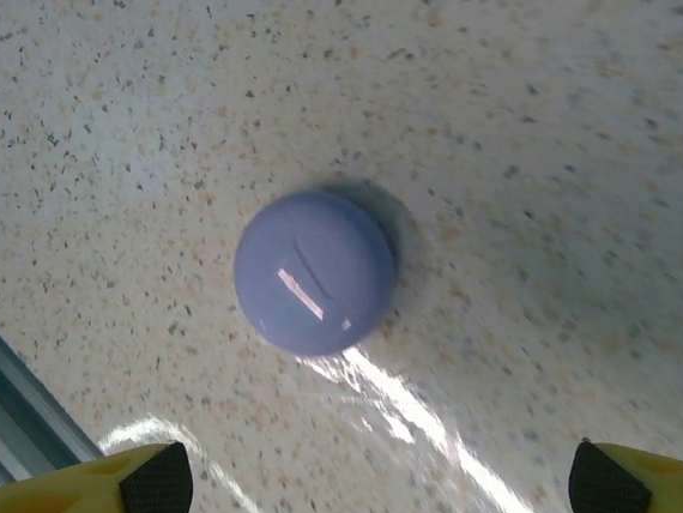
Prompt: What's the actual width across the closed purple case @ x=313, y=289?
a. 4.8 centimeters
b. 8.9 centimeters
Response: a

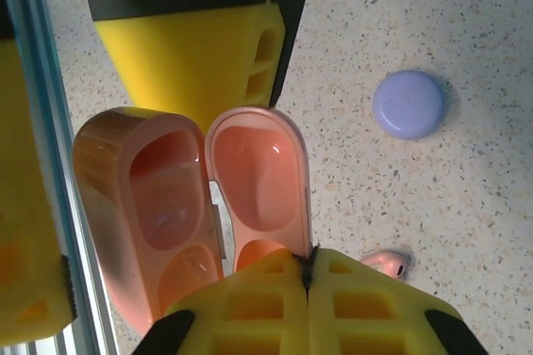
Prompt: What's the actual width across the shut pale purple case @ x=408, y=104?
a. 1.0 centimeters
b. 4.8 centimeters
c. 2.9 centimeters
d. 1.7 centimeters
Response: b

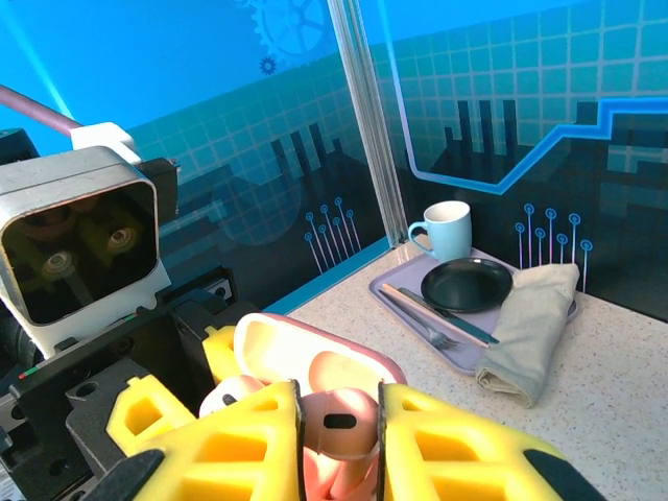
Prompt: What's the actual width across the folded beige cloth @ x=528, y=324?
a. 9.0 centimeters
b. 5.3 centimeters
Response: a

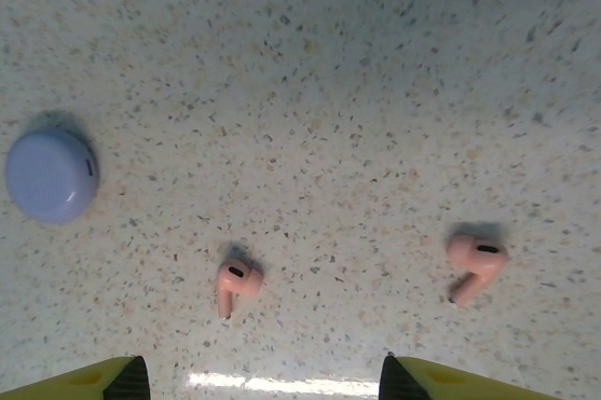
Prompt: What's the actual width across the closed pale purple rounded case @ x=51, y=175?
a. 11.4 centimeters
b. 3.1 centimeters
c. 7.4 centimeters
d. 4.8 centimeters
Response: d

